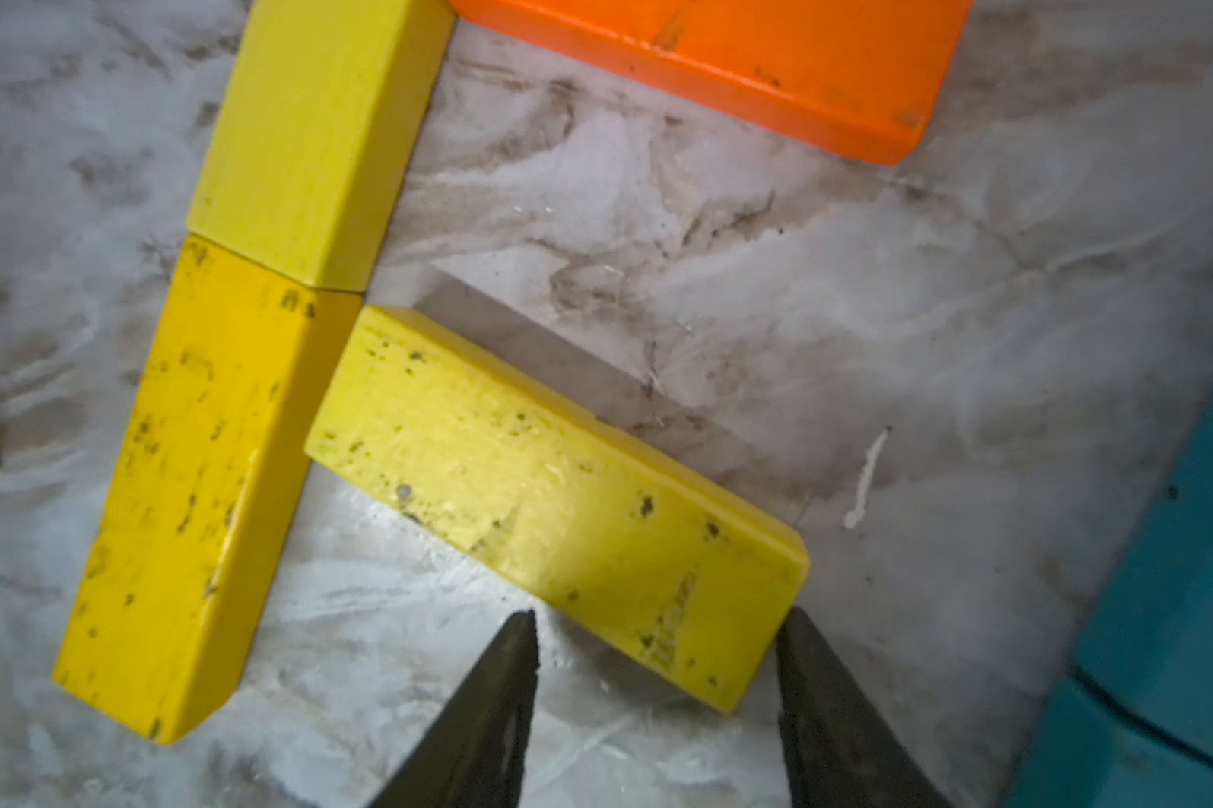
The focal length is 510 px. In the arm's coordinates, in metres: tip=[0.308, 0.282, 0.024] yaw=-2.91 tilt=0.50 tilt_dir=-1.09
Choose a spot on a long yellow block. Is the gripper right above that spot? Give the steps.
Long yellow block: pixel (352, 20)
Going straight down, the gripper lands at: (661, 640)
Gap right in the image ≈ -0.055 m
Gap up in the image ≈ 0.105 m
Image right, in the arm's axes = (cos(yaw), sin(yaw)) = (cos(-2.91), sin(-2.91)) = (-0.973, -0.230)
Image up, in the arm's axes = (-sin(yaw), cos(yaw)) = (0.230, -0.973)
Move = gap right × image right + gap up × image up = -0.055 × (-0.973, -0.230) + 0.105 × (0.230, -0.973) = (0.078, -0.090) m
Goal = tip + move = (0.308, 0.282) + (0.078, -0.090) = (0.386, 0.192) m
Distance to move = √(0.078² + (-0.090)²) = 0.119 m
Lined up (within 0.02 m)? 0.119 ≥ 0.02, so no
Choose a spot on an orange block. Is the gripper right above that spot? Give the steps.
Orange block: pixel (763, 4)
Going straight down, the gripper lands at: (661, 640)
Gap right in the image ≈ 0.017 m
Gap up in the image ≈ 0.104 m
Image right, in the arm's axes = (cos(yaw), sin(yaw)) = (cos(-2.91), sin(-2.91)) = (-0.973, -0.230)
Image up, in the arm's axes = (-sin(yaw), cos(yaw)) = (0.230, -0.973)
Move = gap right × image right + gap up × image up = 0.017 × (-0.973, -0.230) + 0.104 × (0.230, -0.973) = (0.007, -0.105) m
Goal = tip + move = (0.308, 0.282) + (0.007, -0.105) = (0.315, 0.177) m
Distance to move = √(0.007² + (-0.105)²) = 0.105 m
Lined up (within 0.02 m)? 0.105 ≥ 0.02, so no
